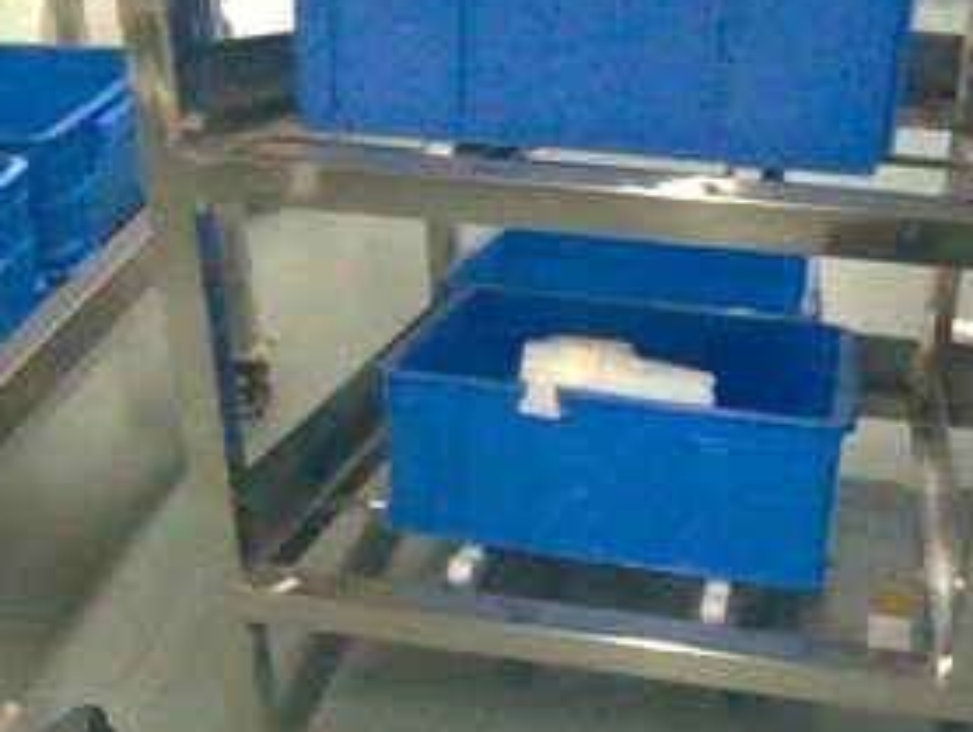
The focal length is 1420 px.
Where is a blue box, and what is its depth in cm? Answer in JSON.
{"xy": [649, 485], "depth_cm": 128.1}
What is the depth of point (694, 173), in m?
1.06
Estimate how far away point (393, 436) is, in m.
1.32
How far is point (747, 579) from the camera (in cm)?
129.8
